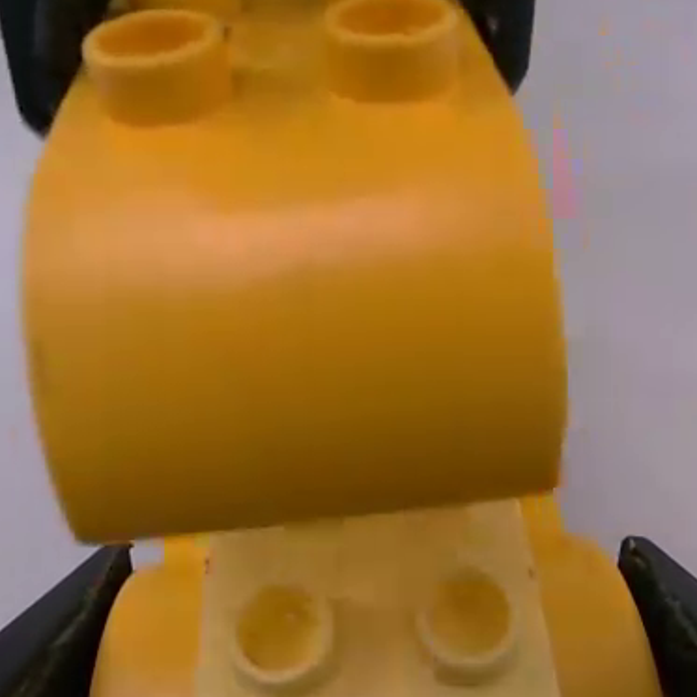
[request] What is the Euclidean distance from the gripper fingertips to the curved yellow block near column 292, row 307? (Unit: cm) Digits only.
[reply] 6.1
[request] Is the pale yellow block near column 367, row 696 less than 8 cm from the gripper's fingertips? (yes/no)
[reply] Yes.
